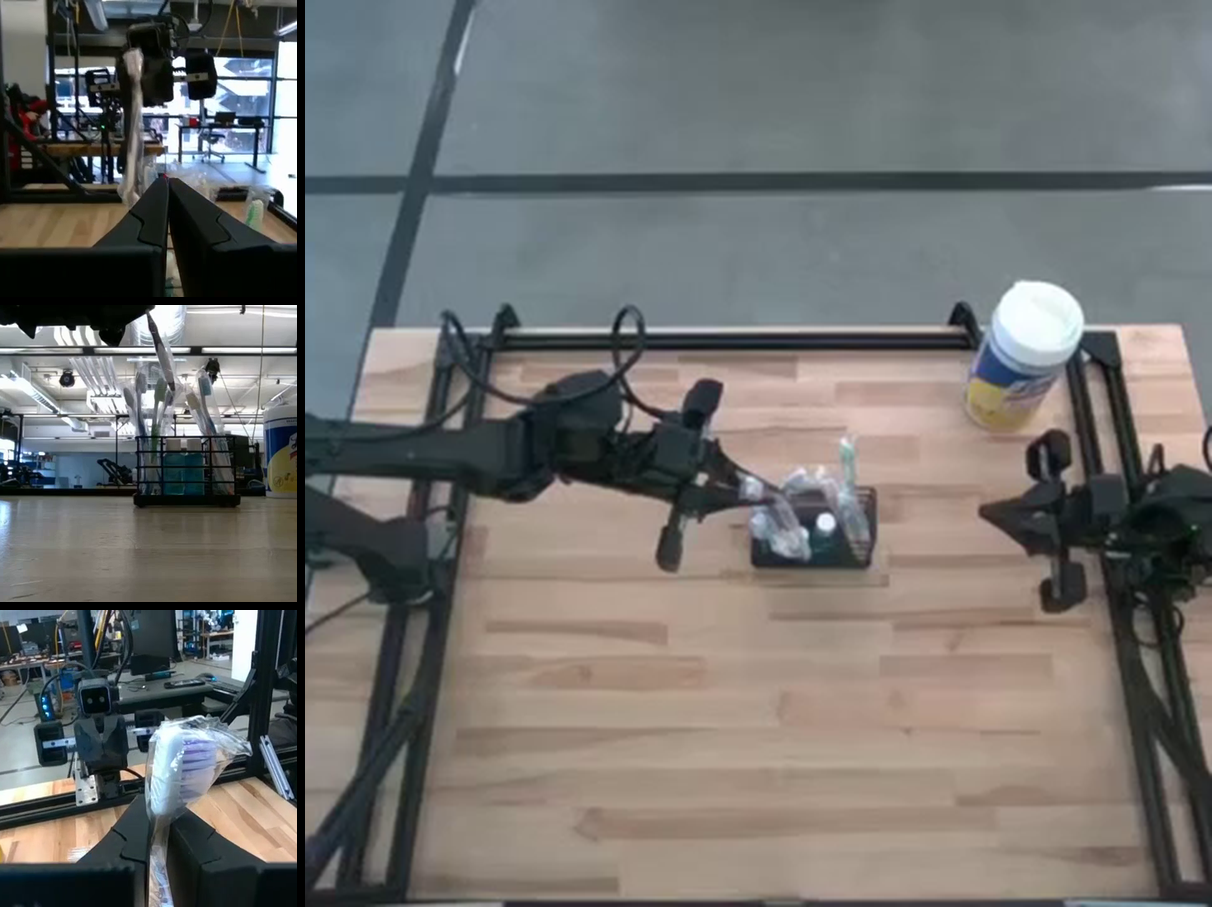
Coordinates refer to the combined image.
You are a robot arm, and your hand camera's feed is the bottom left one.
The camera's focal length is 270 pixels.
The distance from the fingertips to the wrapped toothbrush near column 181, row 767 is 3.6 centimetres.
